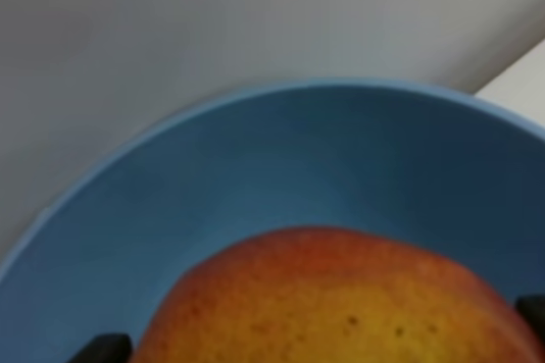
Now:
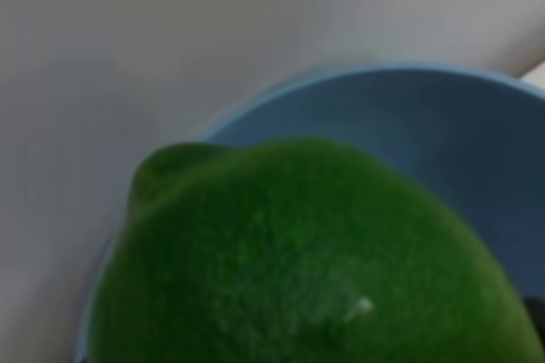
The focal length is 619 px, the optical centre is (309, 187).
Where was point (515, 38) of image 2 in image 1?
[474, 42]
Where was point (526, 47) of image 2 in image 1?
[488, 53]
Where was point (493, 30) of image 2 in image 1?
[446, 32]
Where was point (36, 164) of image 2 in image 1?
out of view
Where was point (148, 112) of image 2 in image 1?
[8, 139]
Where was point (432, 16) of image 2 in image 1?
[367, 16]
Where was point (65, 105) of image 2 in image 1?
out of view
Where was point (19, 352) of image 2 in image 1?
out of view
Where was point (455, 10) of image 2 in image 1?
[395, 9]
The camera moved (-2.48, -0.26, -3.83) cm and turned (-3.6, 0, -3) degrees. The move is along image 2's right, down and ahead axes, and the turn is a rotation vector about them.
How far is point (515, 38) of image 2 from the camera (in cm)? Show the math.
Same point in image 1: (474, 42)
Lens distortion: small
Corrected for the turn = (474, 42) rotated by (3.6, 0, 3) degrees = (485, 9)
Shift in x = 485 - 515 = -30 px
Pixels from centre = 485 - 309 = 176 px
Depth = (focal length * move right - pixels from centre * move ahead) / shift = (619 * (-2.48) - 176 * (-3.83)) / (-30) = (-1535.12 - (-674.08)) / (-30) = -861.04 / (-30) = 28.7 cm
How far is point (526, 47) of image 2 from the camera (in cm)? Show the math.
Same point in image 1: (488, 53)
Lens distortion: small
Corrected for the turn = (488, 53) rotated by (3.6, 0, 3) degrees = (499, 21)
Shift in x = 499 - 526 = -27 px
Pixels from centre = 499 - 309 = 190 px
Depth = (focal length * move right - pixels from centre * move ahead) / shift = (619 * (-2.48) - 190 * (-3.83)) / (-27) = (-1535.12 - (-727.7)) / (-27) = -807.42 / (-27) = 29.9 cm
